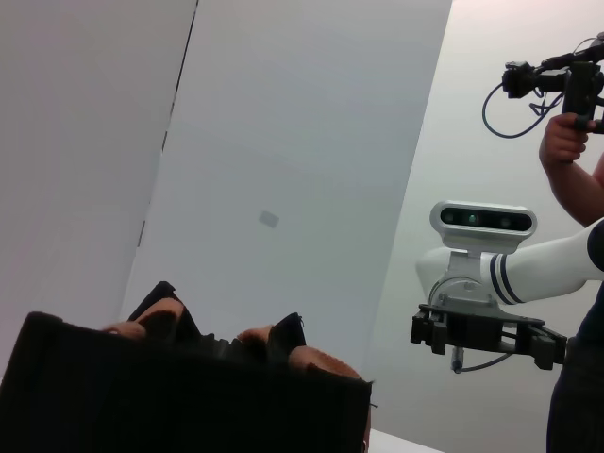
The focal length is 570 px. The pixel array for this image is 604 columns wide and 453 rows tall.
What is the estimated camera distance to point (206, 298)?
3.084 feet

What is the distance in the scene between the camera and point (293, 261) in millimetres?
919

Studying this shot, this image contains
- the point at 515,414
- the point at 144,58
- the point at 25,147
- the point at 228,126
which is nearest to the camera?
the point at 25,147

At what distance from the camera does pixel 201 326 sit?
3.090ft

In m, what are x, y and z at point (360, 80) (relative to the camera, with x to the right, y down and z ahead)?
(0.102, -0.233, 0.903)

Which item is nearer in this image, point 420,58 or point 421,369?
point 420,58

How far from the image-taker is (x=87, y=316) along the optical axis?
34.39 inches

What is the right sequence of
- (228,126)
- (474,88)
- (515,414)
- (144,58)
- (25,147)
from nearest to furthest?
(25,147), (144,58), (228,126), (474,88), (515,414)

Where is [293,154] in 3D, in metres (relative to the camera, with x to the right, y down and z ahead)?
(-0.003, -0.120, 0.918)

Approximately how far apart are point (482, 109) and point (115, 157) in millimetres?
1517

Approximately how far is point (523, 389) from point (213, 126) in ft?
6.173

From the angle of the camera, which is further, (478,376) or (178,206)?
(478,376)

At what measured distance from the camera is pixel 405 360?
2.736m

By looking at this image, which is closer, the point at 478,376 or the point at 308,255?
the point at 308,255

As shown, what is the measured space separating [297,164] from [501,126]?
4.323 feet

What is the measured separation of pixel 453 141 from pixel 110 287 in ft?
4.761

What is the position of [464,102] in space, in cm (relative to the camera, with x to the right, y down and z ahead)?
(58.8, -44.3, 201.5)

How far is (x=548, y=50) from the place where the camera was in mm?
1974

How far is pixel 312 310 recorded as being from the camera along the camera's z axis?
91.8 centimetres

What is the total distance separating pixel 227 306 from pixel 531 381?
1754 millimetres

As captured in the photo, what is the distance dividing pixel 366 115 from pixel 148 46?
0.340 meters

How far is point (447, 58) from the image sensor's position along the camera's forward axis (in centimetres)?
202.7

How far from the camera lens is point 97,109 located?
753mm
